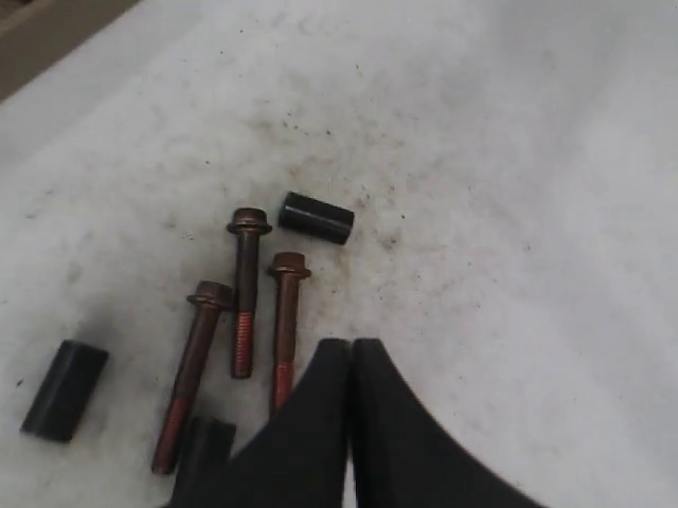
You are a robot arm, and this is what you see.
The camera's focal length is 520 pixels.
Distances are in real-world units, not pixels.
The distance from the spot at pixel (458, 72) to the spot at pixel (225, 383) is 226 millimetres.
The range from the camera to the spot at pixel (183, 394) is 210 millimetres.
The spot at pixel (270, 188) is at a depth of 260 millimetres.
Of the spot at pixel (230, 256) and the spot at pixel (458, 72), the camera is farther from the spot at pixel (458, 72).
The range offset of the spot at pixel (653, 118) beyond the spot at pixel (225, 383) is 135 millimetres.
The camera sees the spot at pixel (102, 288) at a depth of 222 millimetres.
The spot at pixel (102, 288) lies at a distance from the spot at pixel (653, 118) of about 355 millimetres.
